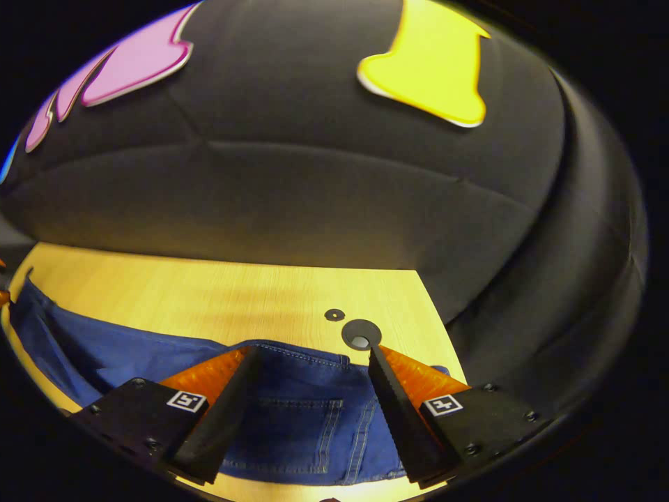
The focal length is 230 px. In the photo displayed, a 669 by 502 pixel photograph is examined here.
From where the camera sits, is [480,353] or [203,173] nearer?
[203,173]

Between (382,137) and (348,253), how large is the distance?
0.207 metres

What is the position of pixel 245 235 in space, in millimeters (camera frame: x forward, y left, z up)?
(299, 126, 26)

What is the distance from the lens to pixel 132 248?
0.948 feet

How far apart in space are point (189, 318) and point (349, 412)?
23.9 cm

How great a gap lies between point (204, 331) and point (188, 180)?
21.7 centimetres

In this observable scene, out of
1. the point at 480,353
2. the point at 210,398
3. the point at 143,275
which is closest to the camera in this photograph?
the point at 210,398

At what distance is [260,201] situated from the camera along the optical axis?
0.256 meters

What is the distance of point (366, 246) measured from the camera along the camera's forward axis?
13.49 inches

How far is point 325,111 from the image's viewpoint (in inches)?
6.95

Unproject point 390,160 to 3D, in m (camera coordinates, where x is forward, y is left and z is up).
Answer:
(0.227, -0.065, 0.116)

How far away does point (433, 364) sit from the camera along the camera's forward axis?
0.242 m

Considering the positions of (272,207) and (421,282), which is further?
(421,282)

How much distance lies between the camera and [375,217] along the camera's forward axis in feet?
0.974

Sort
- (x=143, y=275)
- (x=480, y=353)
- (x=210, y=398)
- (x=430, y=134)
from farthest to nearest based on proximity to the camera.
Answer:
1. (x=480, y=353)
2. (x=143, y=275)
3. (x=430, y=134)
4. (x=210, y=398)

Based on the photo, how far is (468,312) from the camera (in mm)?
502

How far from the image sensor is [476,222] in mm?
316

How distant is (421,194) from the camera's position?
269mm

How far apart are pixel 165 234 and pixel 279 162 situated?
228 mm

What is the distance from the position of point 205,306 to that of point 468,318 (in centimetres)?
60.6

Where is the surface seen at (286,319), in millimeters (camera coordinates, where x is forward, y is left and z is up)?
(278, 63, -104)

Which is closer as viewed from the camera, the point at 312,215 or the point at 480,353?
the point at 312,215

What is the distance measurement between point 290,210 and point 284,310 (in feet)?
0.504
